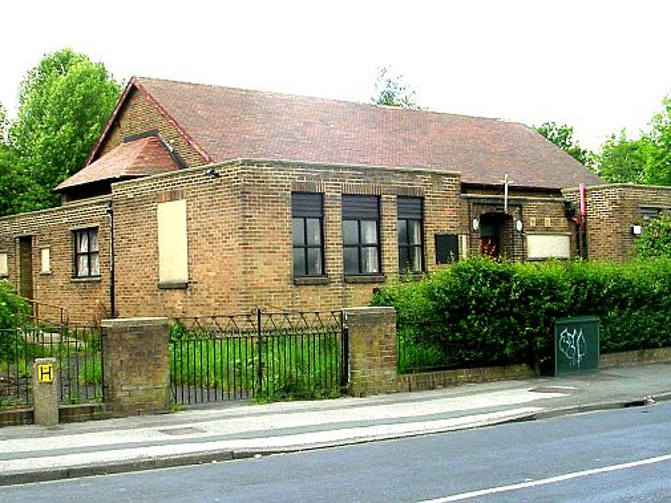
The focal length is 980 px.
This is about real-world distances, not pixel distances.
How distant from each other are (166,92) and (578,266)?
53.0 feet

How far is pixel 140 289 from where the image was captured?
85.0 ft

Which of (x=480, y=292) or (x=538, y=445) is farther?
(x=480, y=292)

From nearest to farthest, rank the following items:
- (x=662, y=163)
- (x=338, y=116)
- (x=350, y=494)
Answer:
(x=350, y=494) < (x=338, y=116) < (x=662, y=163)

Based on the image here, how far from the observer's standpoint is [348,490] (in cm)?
960

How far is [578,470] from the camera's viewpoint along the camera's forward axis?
10.3m

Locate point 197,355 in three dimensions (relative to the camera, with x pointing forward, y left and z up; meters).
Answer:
(18.24, 2.58, -1.93)

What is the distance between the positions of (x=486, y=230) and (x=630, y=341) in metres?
8.76

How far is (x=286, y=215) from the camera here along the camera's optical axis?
2331cm

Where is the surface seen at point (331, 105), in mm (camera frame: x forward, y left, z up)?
(35719, 145, 5337)

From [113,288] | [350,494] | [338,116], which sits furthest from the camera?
[338,116]

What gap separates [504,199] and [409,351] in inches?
470

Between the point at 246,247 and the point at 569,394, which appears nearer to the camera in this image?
the point at 569,394

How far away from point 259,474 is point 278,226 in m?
12.7

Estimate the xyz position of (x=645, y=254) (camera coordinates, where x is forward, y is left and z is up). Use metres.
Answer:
(29.34, -9.29, -0.08)

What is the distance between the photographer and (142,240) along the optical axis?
25832 mm

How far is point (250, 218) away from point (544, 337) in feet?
23.7

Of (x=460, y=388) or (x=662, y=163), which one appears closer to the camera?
(x=460, y=388)

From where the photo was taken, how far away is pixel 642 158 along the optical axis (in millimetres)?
67611

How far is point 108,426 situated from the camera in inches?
567

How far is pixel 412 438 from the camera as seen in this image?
1371 cm

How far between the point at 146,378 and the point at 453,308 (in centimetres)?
654

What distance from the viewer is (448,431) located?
14.3 m
